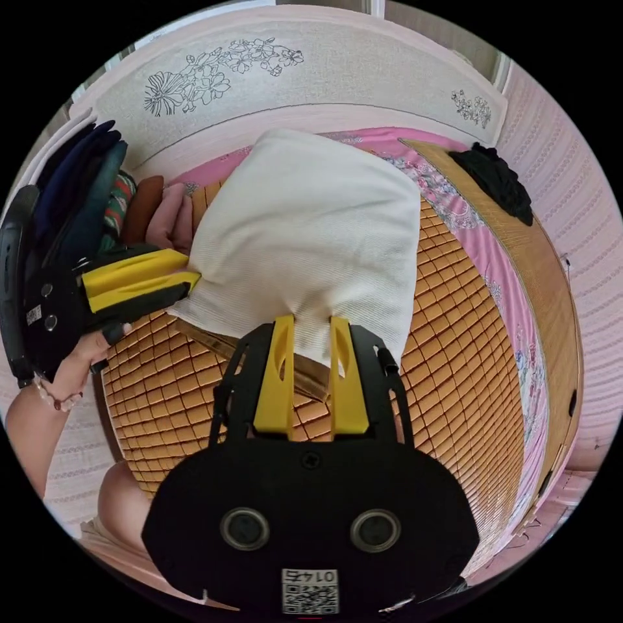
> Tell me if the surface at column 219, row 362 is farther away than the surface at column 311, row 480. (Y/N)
Y
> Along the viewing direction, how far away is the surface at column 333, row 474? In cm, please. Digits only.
4.0
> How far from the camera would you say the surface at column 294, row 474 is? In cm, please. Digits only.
4.0
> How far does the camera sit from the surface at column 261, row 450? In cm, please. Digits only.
4.6
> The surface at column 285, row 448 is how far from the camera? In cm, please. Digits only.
4.7
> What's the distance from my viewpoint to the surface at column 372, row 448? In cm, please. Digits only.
4.6
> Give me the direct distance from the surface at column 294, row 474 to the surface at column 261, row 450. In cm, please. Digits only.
1.2
